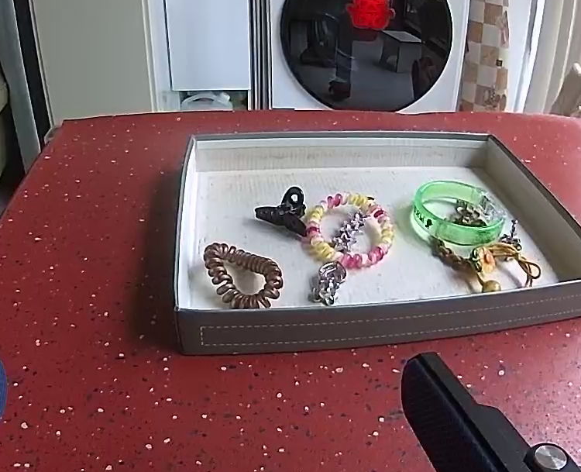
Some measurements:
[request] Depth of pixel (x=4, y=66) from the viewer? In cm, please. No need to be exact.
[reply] Estimated at 93cm.
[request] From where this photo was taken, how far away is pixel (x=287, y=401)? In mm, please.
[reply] 238mm, roughly.
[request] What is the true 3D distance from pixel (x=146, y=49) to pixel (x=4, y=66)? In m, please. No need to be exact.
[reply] Just about 0.36m.
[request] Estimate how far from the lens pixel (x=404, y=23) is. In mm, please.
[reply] I'd estimate 1214mm.
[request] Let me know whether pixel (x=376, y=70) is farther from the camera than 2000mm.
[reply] Nope
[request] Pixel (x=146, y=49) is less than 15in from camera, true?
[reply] Nope
